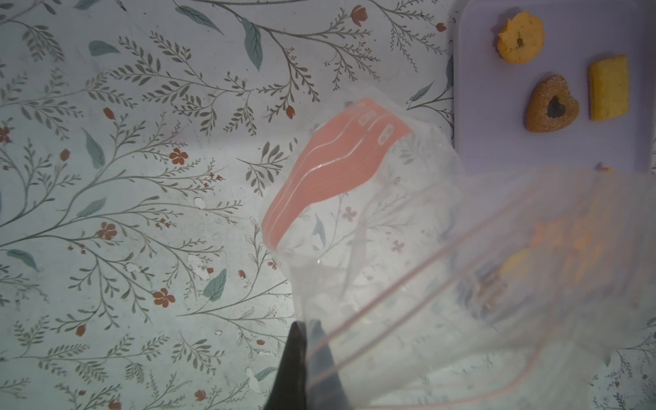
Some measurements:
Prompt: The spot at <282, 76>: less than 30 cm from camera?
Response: Yes

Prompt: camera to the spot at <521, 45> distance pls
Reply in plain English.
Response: 20.5 cm.

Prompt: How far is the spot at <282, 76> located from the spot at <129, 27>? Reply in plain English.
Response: Close to 12.8 cm.

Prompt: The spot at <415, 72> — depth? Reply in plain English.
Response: It's roughly 21.2 cm from the lens.

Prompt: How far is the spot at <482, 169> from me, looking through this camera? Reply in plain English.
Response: Depth: 23.2 cm.

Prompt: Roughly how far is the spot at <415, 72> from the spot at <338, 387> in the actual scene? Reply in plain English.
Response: Somewhere around 23.7 cm.

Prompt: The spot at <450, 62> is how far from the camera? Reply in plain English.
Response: Maybe 21.3 cm.

